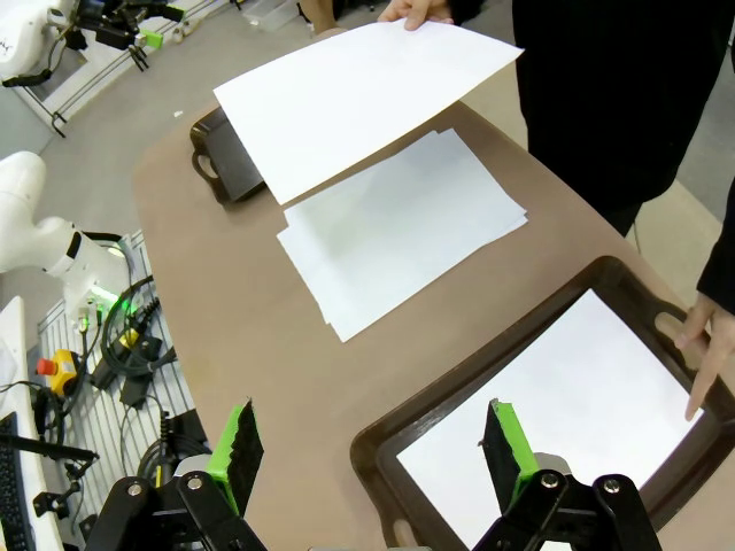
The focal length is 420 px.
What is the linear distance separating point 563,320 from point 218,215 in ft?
1.807

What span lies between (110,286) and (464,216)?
2.401 feet

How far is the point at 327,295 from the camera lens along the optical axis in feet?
1.783

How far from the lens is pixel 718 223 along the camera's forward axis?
1.249 meters

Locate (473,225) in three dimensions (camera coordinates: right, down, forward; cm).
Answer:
(13.6, -8.1, 53.3)

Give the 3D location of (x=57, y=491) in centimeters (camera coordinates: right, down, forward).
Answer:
(-71.0, 46.5, 66.6)

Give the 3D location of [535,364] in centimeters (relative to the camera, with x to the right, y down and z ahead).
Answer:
(18.4, 8.6, 43.3)

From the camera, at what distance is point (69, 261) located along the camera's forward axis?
2.245 ft

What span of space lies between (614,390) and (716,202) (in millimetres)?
1549

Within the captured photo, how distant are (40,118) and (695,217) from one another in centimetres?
522.4

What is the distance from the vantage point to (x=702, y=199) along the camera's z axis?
1307 millimetres

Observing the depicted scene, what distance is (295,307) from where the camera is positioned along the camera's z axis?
54.8cm

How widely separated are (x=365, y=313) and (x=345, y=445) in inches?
6.45

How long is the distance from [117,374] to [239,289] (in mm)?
417

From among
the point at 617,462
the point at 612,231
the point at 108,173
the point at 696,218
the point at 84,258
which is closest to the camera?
the point at 617,462

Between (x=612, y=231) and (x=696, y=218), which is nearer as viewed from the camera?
(x=612, y=231)

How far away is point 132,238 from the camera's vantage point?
2.995ft

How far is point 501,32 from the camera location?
6.721ft

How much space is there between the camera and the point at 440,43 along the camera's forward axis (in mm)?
434

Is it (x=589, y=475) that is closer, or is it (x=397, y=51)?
(x=589, y=475)

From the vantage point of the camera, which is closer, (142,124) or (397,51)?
(397,51)

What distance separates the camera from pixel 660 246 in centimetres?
129.1

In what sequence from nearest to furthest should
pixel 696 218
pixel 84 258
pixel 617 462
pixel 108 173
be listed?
pixel 617 462
pixel 84 258
pixel 696 218
pixel 108 173
